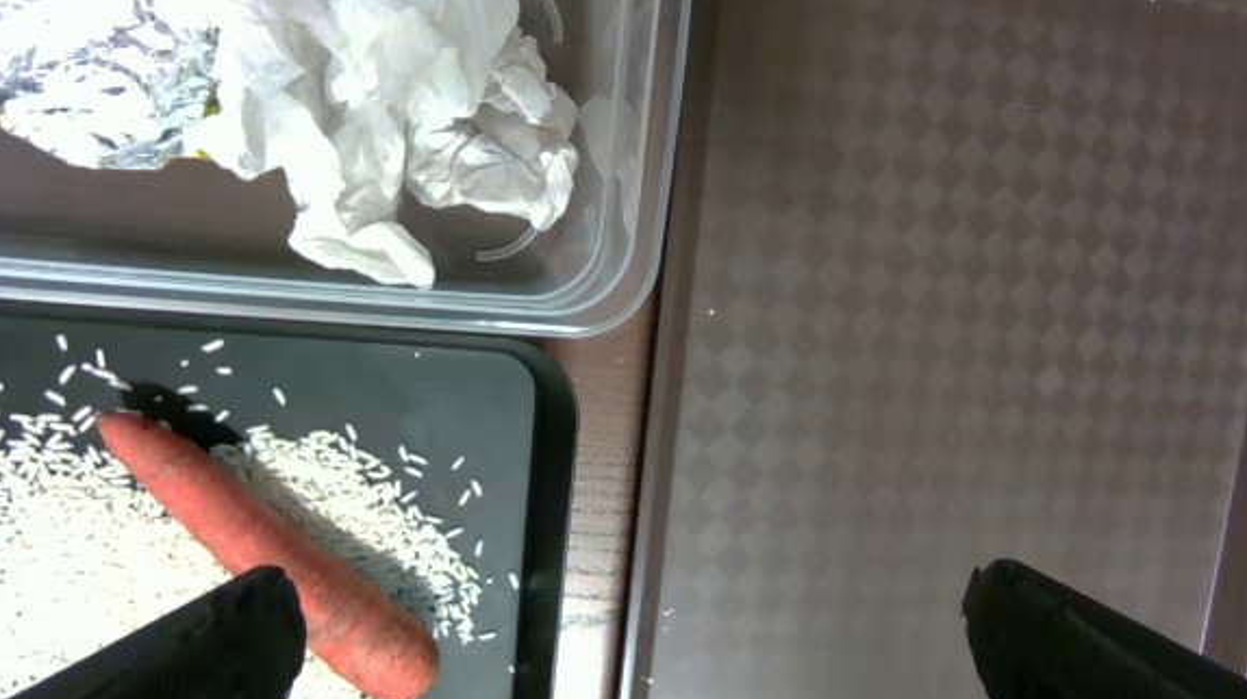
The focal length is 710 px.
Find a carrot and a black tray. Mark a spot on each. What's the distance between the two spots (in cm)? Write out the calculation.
Carrot: at (370, 637), depth ≈ 22.5 cm
Black tray: at (457, 396), depth ≈ 24.8 cm
Offset in the image plane ≈ 7.9 cm
Depth offset = 24.8 - 22.5 = 2.3 cm
Straight-line distance = √(offset in the image plane² + depth offset²) = √(7.9² + 2.3²) = 8.2 cm
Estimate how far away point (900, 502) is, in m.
0.290
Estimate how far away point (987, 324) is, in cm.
28.9
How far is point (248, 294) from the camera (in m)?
0.155
